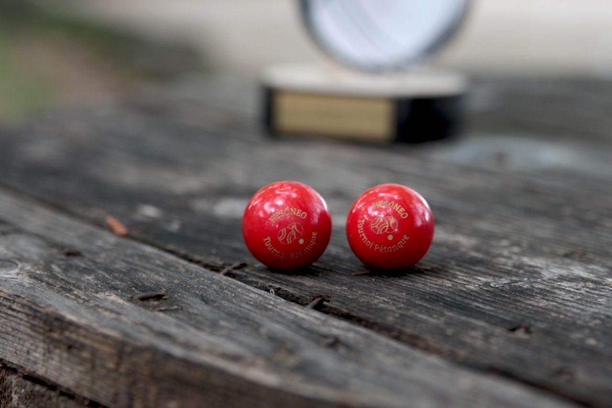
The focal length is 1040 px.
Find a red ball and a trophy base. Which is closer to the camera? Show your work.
Red ball: pixel (286, 225), depth ≈ 34.3 cm
Trophy base: pixel (363, 103), depth ≈ 56.7 cm
Depths: 34.3 < 56.7
Answer: red ball
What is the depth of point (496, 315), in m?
0.318
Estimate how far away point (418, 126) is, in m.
0.569
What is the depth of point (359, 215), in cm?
34.9
